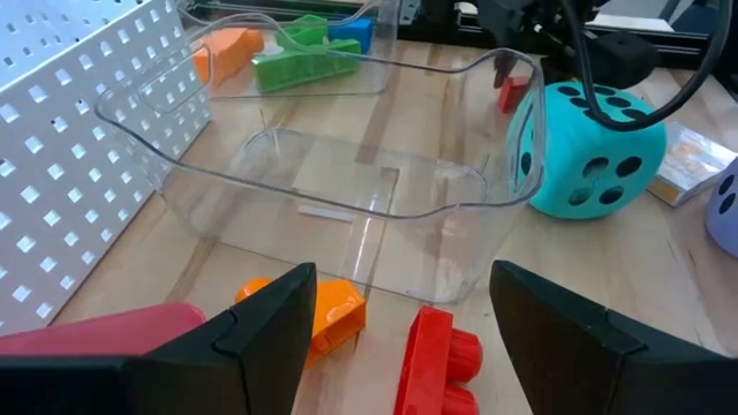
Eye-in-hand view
- Checking: how far is the spot at (x=153, y=204) from the orange brick at (x=329, y=317) (centimetres)?
- 19.3cm
- Measure how far the red brick at (x=438, y=363) and the spot at (x=393, y=186) are from each other. Answer in centimetres.
- 16.8cm
- At what distance from the camera does the red brick at (x=438, y=363) appear (centimetres)?
- 18.8cm
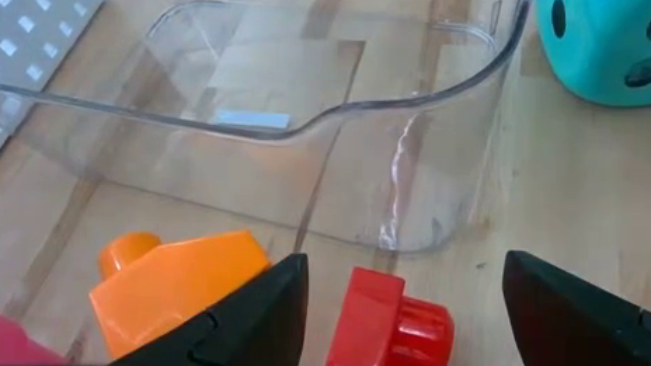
- Checking: how far is the orange brick at (x=181, y=278) from the red brick at (x=385, y=354) (centimetres)?
- 8.2cm
- Measure how far the spot at (x=98, y=191) and the spot at (x=178, y=218) are from each other. Answer in centimetres.
- 5.3cm
- At what distance from the camera does the red brick at (x=385, y=354) appear (centimetres)?
- 14.2cm
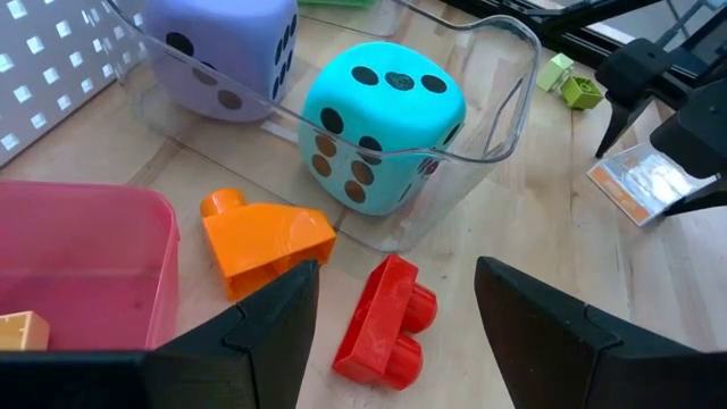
- Checking: how far is the red brick at (x=386, y=324) from the orange brick at (x=264, y=241) (centimetres)?
- 7.7cm
- Measure how far the spot at (x=692, y=261) and the orange-printed playing-card box at (x=642, y=182) are from each other. Answer in centimetres.
- 7.9cm
- At what distance from the camera does the spot at (x=663, y=107) appear (centimetres)?
- 47.8cm
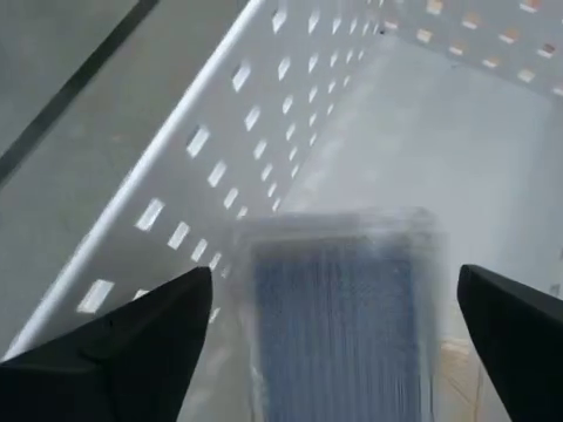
- Checking: how far is the spot at (x=311, y=53) from the spot at (x=110, y=260) (centimetres)?
- 11.3cm
- Measure how far the spot at (x=468, y=216) and the spot at (x=347, y=195) are from each other. Answer in centimetres.
- 6.4cm
- At what distance from the camera does the spot at (x=431, y=165) appear (centimetres)?
- 20.2cm
